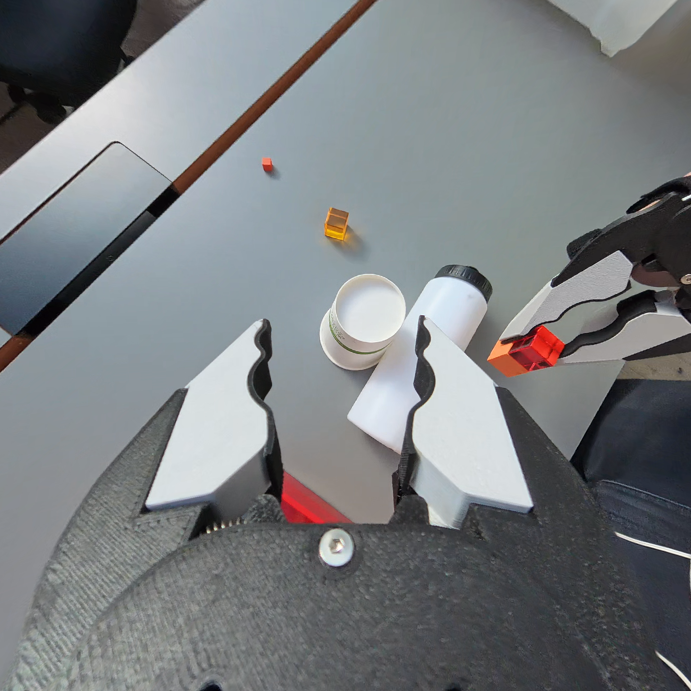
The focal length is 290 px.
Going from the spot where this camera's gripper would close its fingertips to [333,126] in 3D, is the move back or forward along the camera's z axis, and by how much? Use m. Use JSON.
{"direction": "forward", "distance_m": 0.246}

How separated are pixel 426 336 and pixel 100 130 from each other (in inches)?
20.02

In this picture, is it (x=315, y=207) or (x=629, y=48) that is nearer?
(x=315, y=207)

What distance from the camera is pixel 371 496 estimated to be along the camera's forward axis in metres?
0.327

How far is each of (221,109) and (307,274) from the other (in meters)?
0.258

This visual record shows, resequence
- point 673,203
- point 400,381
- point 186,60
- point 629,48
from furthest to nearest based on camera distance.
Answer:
1. point 629,48
2. point 186,60
3. point 400,381
4. point 673,203

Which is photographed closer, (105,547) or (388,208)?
(105,547)

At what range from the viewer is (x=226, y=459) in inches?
2.73

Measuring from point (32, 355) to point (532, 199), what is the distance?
65.1cm

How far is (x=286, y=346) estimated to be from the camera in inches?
13.72

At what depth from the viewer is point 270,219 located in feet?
1.219

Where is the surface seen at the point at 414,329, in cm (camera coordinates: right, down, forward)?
(7.0, -1.6, 29.6)

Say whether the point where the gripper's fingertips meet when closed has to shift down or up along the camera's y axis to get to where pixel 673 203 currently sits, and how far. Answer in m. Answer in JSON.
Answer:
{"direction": "up", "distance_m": 0.063}

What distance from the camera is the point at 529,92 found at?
0.430m

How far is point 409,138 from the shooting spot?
1.326 feet

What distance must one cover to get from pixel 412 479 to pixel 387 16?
0.637m

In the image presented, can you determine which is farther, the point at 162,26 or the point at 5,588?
the point at 162,26

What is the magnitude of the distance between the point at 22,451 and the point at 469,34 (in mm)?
800

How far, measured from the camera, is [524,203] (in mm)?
401

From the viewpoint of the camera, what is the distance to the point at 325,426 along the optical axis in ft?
1.106

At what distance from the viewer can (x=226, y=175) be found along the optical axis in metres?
0.376

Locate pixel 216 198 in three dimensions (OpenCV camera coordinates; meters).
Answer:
(-0.165, -0.187, 0.370)

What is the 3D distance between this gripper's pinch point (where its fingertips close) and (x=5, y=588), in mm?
442

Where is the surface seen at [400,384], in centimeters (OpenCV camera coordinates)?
(5.3, 3.8, 28.2)

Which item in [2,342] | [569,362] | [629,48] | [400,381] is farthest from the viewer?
[629,48]

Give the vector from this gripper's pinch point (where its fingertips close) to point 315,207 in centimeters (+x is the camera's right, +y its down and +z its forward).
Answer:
(-3.9, -16.7, 22.6)

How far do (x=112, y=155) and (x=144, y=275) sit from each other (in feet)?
0.549
